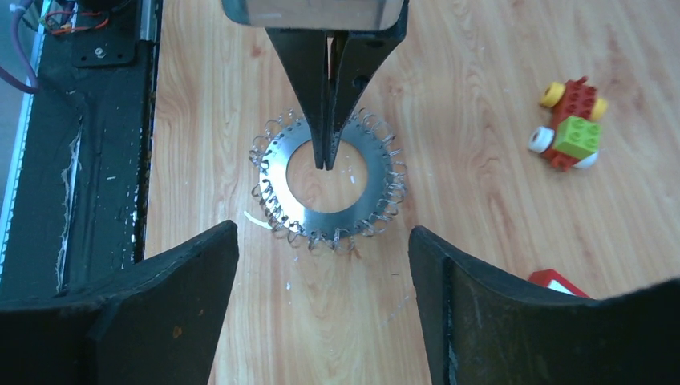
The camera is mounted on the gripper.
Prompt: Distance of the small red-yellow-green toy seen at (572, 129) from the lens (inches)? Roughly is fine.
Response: 13 inches

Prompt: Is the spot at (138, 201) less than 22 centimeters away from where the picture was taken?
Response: no

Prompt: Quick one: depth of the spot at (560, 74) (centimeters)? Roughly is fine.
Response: 42 centimeters

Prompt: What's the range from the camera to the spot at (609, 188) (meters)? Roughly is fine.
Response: 0.37 meters

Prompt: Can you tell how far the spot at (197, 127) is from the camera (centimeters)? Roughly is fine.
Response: 38 centimeters

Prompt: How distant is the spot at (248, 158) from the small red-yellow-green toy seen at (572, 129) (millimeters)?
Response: 331 millimeters

